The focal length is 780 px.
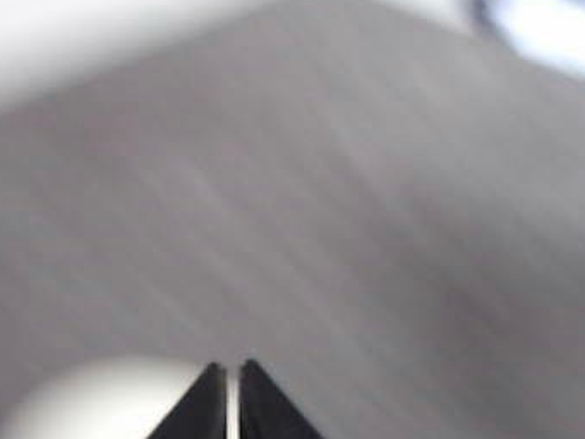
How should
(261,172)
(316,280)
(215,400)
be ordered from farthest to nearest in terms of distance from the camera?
(261,172) > (316,280) > (215,400)

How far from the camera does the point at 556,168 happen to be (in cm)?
85.5

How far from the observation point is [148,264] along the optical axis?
2.138 feet

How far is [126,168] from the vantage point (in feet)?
2.473

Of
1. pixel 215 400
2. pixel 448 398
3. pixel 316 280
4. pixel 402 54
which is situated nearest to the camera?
pixel 215 400

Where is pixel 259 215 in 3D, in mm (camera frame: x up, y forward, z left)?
(4, 726, 30)

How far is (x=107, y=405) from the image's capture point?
534mm

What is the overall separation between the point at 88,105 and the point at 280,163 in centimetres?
22.2

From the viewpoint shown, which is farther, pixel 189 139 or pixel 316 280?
pixel 189 139

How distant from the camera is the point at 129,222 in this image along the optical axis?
2.277 ft

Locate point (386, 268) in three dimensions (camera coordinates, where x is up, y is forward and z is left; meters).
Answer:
(-0.043, 0.688, -0.082)

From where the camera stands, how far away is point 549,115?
95.0cm

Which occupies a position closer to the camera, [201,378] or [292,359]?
[201,378]

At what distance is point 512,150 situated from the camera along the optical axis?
87.7cm

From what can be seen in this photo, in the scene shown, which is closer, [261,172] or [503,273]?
[503,273]

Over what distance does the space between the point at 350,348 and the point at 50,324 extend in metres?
0.230

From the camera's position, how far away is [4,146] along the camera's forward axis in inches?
29.62

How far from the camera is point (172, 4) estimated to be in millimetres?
943

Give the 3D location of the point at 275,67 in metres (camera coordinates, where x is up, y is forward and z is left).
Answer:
(0.188, 0.957, 0.021)

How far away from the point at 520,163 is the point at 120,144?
1.395 feet

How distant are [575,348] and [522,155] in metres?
0.288

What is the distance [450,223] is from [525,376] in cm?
18.6

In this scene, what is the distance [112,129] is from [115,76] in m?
0.113
